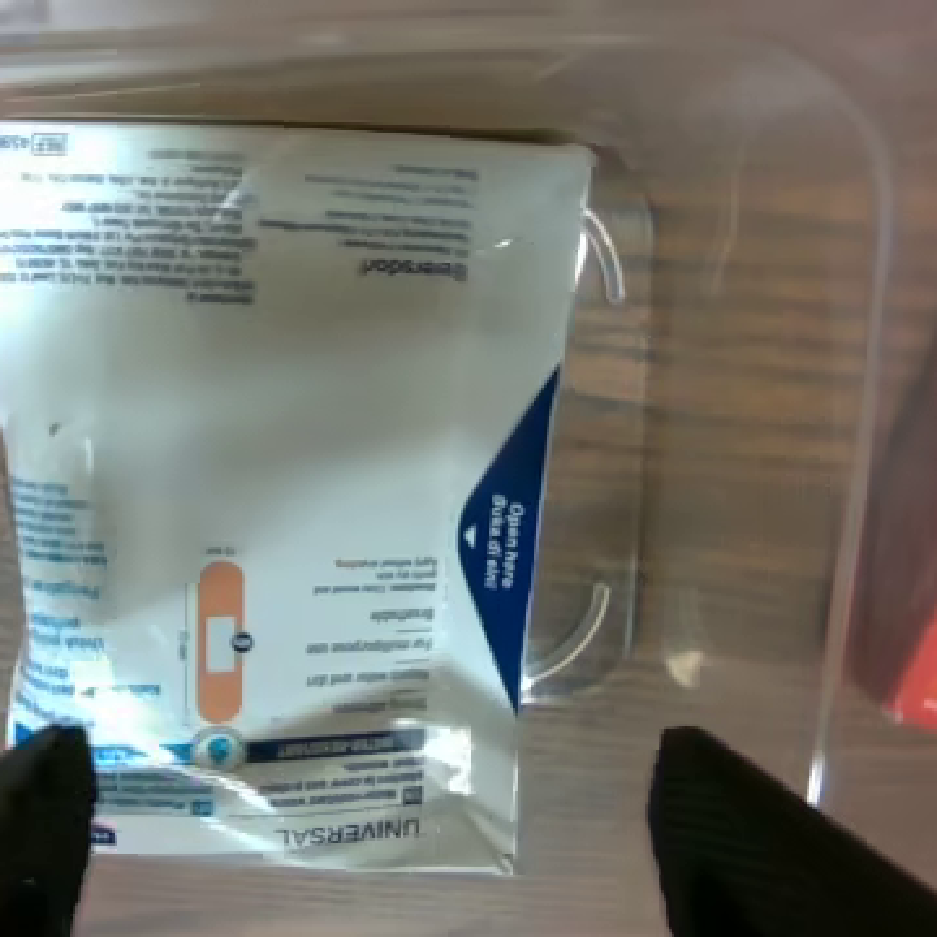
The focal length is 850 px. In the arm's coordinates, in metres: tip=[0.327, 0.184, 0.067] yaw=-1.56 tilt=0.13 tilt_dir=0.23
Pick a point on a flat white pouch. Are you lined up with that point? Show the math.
Flat white pouch: pixel (277, 415)
Where the gripper would land: (372, 524)
Offset right in the picture ≈ -0.013 m
Offset up in the picture ≈ 0.034 m
Picture right, in the arm's axes = (cos(yaw), sin(yaw)) = (cos(-1.56), sin(-1.56)) = (0.011, -1.000)
Picture up, in the arm's axes = (-sin(yaw), cos(yaw)) = (1.000, 0.011)
Move = offset right * picture right + offset up * picture up = -0.013 * (0.011, -1.000) + 0.034 * (1.000, 0.011) = (0.034, 0.013) m
New position = tip + move = (0.327, 0.184) + (0.034, 0.013) = (0.361, 0.197) m
Distance to move = sqrt(0.034^2 + 0.013^2) = 0.036 m
Lined up (within 0.02 m)? 0.036 >= 0.02, so no
